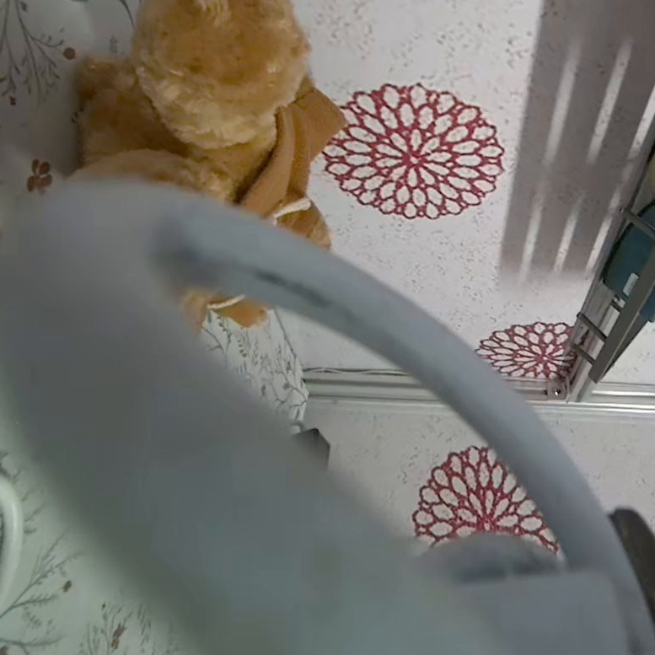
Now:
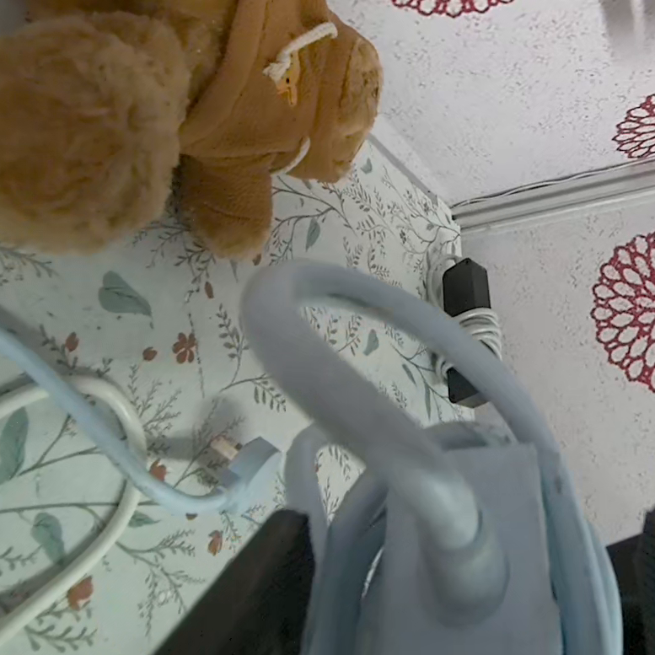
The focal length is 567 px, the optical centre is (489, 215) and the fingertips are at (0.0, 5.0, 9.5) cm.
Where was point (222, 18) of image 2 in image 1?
[243, 177]
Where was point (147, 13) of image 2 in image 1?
[196, 160]
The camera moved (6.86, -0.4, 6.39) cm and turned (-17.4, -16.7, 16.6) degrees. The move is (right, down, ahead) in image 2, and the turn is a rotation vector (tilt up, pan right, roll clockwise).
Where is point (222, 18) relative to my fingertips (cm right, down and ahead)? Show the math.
Same point in image 1: (243, 177)
Lens distortion: small
Without the rotation = (243, 177) rotated by (17.4, 16.7, -16.6) degrees = (389, 55)
Shift in x = 389 - 222 = 167 px
Pixels from centre = 389 - 489 = -100 px
Depth = (focal length * move right - pixels from centre * move ahead) / shift = (567 * 6.86 - (-100) * 6.39) / 167 = (3889.62 - (-639)) / 167 = 4528.62 / 167 = 27.1 cm
Right of the camera ~ -12.7 cm
Down from the camera ~ -8.8 cm
From the fingertips = (right, down, depth) - fingertips = (-12.7, -8.8, 27.1) - (0.0, 5.0, 9.5) = (-12.7, -13.8, 17.6) cm
Between the fingers? no
